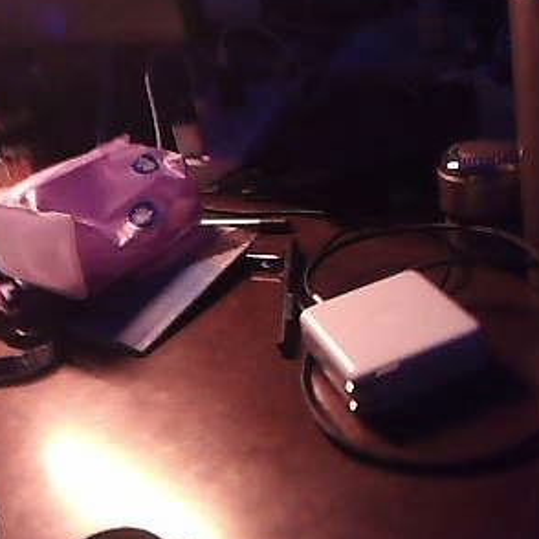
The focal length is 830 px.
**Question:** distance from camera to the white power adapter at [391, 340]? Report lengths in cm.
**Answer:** 44.7 cm

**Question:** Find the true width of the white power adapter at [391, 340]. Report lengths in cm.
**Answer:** 8.4 cm

